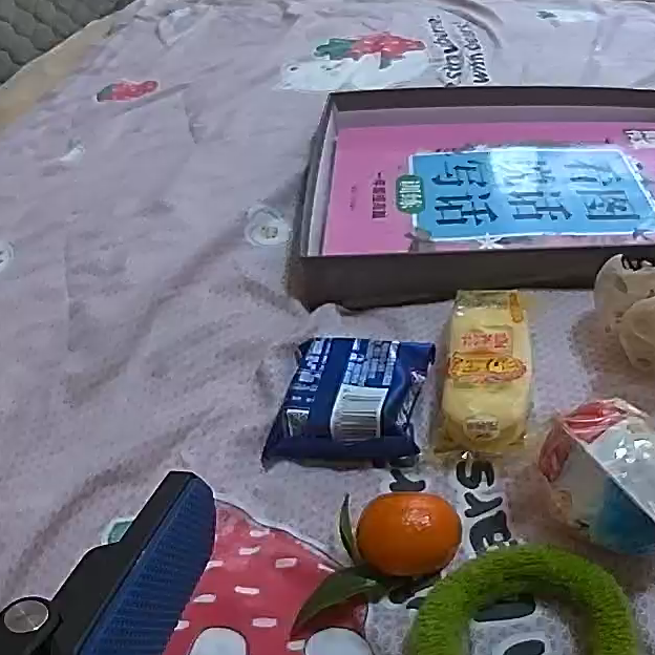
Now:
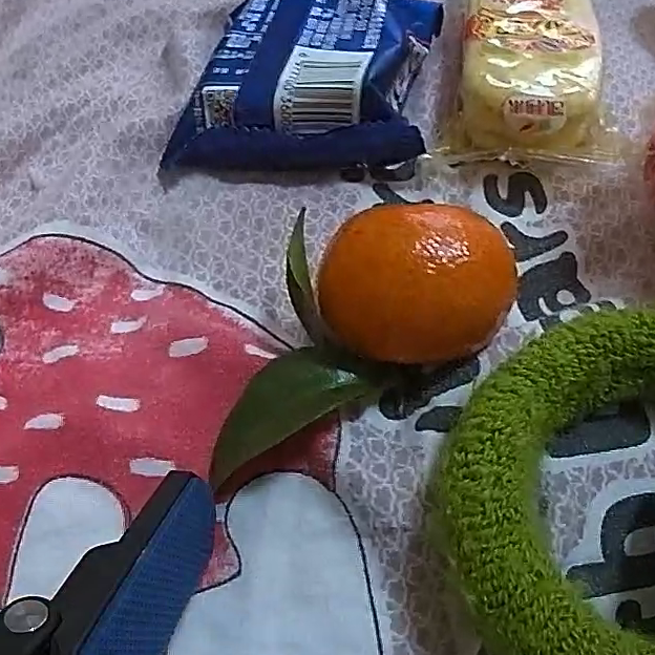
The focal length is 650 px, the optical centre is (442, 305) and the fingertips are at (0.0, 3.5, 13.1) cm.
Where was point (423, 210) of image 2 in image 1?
[411, 496]
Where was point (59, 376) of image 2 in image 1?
[209, 576]
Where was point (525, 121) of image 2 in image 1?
[477, 433]
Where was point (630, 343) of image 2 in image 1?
[514, 564]
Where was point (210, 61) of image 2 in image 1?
[289, 389]
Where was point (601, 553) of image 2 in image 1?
out of view
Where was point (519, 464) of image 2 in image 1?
[449, 620]
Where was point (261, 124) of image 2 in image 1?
[323, 435]
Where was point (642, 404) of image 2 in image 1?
[531, 594]
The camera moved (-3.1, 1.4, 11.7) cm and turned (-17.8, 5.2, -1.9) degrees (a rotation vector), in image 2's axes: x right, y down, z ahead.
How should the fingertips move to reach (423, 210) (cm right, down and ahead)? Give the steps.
Same point in image 1: (411, 496)
Lens distortion: too large to triangulate
Depth: about 12.6 cm
Right of the camera = (x - centre x) * depth / focal length = (423 - 442) * 12.6 / 650 = -0.4 cm
Down from the camera = (y - centre y) * depth / focal length = (210 - 305) * 12.6 / 650 = -1.8 cm
From the fingertips = (right, down, depth) - fingertips = (-0.4, -1.8, 12.6) - (0.0, 3.5, 13.1) = (-0.4, -5.3, -0.5) cm
Would the fingertips close on that exact spot? no
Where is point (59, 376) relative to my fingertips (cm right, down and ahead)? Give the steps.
Same point in image 1: (209, 576)
Lens distortion: too large to triangulate
Depth: about 12.1 cm
Right of the camera: about -8.2 cm
Down from the camera: about 1.5 cm
From the fingertips = (right, down, depth) - fingertips = (-8.2, 1.5, 12.1) - (0.0, 3.5, 13.1) = (-8.2, -2.0, -1.0) cm
Would the fingertips close on that exact spot? no
